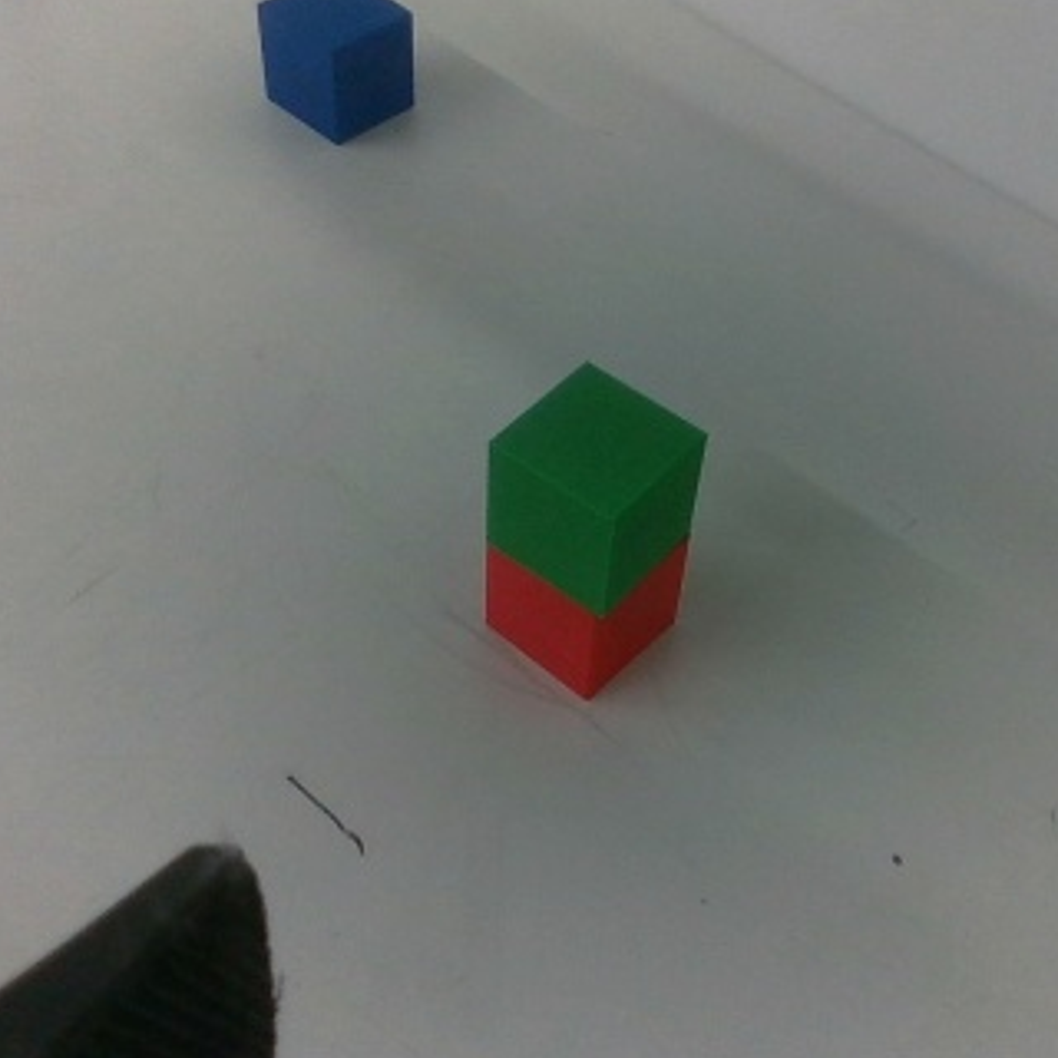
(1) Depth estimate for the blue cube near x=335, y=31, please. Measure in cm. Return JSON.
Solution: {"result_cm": 67.3}
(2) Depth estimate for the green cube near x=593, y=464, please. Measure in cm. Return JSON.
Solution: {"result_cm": 46.3}
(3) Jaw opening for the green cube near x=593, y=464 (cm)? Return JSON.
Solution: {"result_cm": 6.8}
